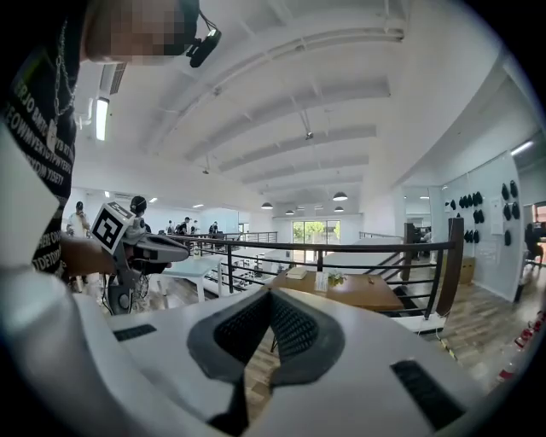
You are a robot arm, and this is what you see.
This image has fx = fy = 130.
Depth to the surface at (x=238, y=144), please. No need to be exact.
Looks like 12 ft.
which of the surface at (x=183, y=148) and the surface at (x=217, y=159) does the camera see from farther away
The surface at (x=217, y=159).
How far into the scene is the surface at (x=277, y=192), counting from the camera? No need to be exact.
Roughly 21 ft from the viewpoint.
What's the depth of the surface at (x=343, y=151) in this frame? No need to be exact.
12 ft from the camera.
